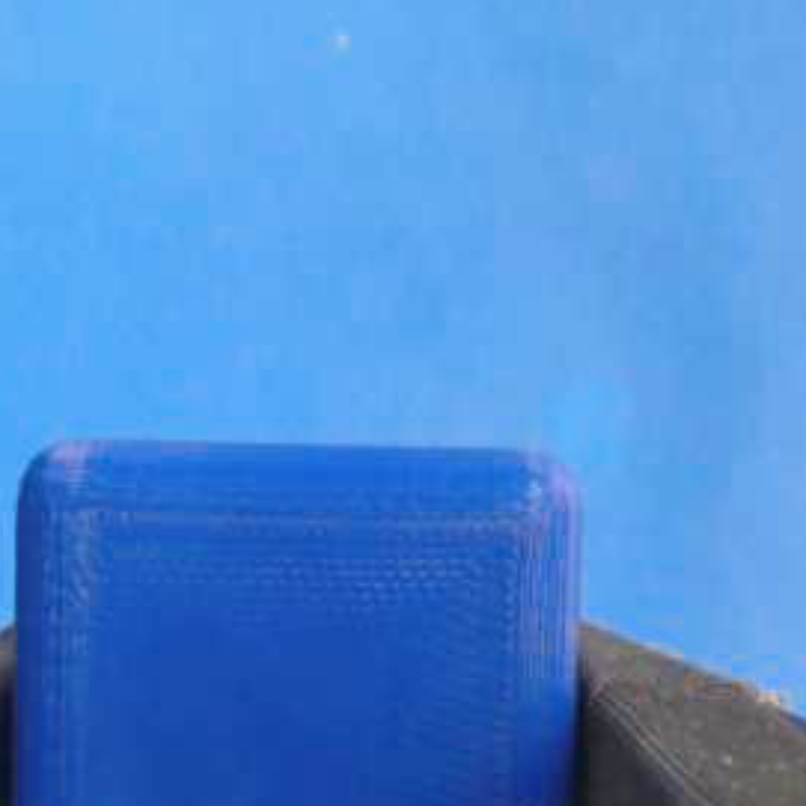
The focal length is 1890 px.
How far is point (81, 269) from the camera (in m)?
0.269
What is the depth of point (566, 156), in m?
0.270
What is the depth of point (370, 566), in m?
0.131
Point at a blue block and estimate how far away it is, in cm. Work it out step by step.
Location: (295, 712)
Endpoints: (15, 708), (571, 720)
Size in the image = √((571 - 15)² + (720 - 708)²) = 556 px
Actual size ≈ 3.9 cm
Distance = focal length · actual size / size in the image = 1890 · 3.9 / 556 = 13.3 cm
